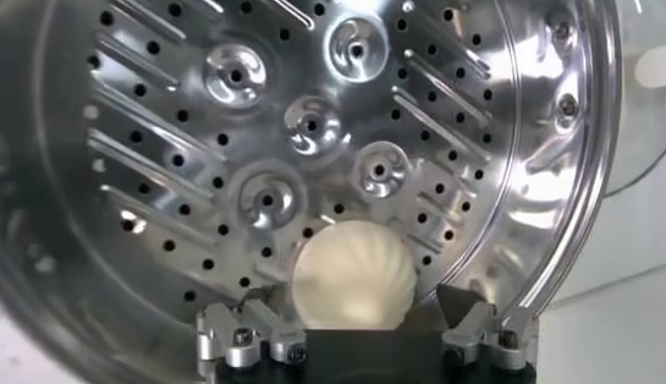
In camera coordinates, the spot at pixel (347, 351) has a depth of 154 mm.
The perforated tray at (252, 130) lies at roughly 233 mm from the camera.
In camera coordinates, the spot at pixel (15, 174) has a depth of 180 mm.
From the camera's viewpoint, the closer of the spot at pixel (585, 276) and the spot at pixel (442, 362) is the spot at pixel (442, 362).
Relative to the camera, the spot at pixel (625, 43) sits at a depth of 468 mm.
